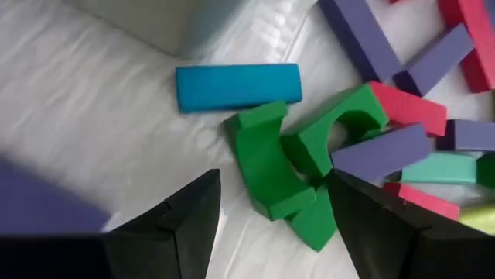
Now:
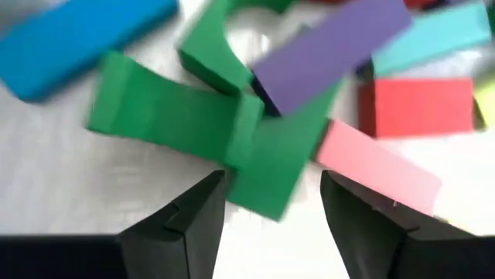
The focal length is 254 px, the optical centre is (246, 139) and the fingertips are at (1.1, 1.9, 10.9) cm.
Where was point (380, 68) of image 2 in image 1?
[405, 177]
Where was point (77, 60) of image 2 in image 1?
[228, 102]
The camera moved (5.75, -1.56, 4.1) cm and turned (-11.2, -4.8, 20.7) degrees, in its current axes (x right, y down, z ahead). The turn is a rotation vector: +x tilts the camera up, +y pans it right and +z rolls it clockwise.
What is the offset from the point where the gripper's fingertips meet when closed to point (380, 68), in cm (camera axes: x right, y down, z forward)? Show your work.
Same point in image 1: (405, 177)
Lens distortion: small
Without the rotation = (405, 177) rotated by (11.2, 4.8, -20.7) degrees = (433, 62)
Disparity in x = 433 − 380 = 53 px
Pixels from centre = 433 − 246 = 187 px
Depth = (focal length × move right − pixels from centre × move ahead) ÷ disparity = (254 × 5.75 − 187 × 4.1) ÷ 53 = (1460.5 − 766.7) ÷ 53 = 693.8 ÷ 53 = 13.1 cm
Right of the camera = (x − centre x) × depth ÷ focal length = (380 − 246) × 13.1 ÷ 254 = 6.9 cm
Down from the camera = (y − centre y) × depth ÷ focal length = (68 − 139) × 13.1 ÷ 254 = -3.7 cm
From the fingertips = (right, down, depth) − fingertips = (6.9, -3.7, 13.1) − (1.1, 1.9, 10.9) = (5.8, -5.6, 2.2) cm
Is that point where the fingertips would close? no
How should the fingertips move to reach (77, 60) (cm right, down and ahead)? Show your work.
Same point in image 1: (228, 102)
Lens distortion: small
Without the rotation = (228, 102) rotated by (11.2, 4.8, -20.7) degrees = (227, 56)
Disparity in x = 227 − 77 = 150 px
Pixels from centre = 227 − 246 = -19 px
Depth = (focal length × move right − pixels from centre × move ahead) ÷ disparity = (254 × 5.75 − (-19) × 4.1) ÷ 150 = (1460.5 − (-77.9)) ÷ 150 = 1538.4 ÷ 150 = 10.3 cm
Right of the camera = (x − centre x) × depth ÷ focal length = (77 − 246) × 10.3 ÷ 254 = -6.9 cm
Down from the camera = (y − centre y) × depth ÷ focal length = (60 − 139) × 10.3 ÷ 254 = -3.2 cm
From the fingertips = (right, down, depth) − fingertips = (-6.9, -3.2, 10.3) − (1.1, 1.9, 10.9) = (-8.0, -5.1, -0.6) cm
Is that point where the fingertips would close? no
